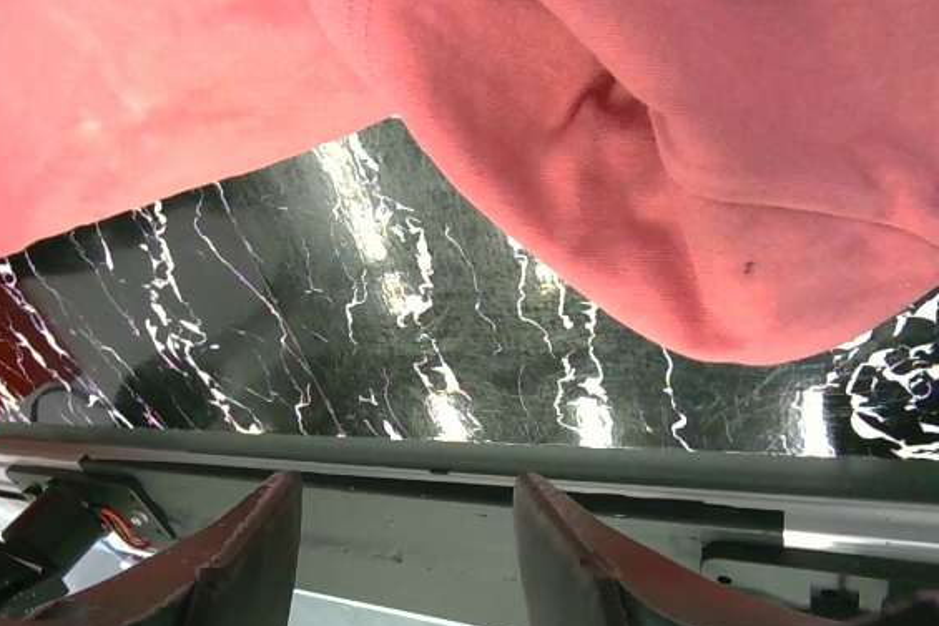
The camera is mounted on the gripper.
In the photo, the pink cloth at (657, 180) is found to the right of the gripper.
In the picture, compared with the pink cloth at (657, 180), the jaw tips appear lower.
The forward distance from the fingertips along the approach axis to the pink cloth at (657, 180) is 80mm.
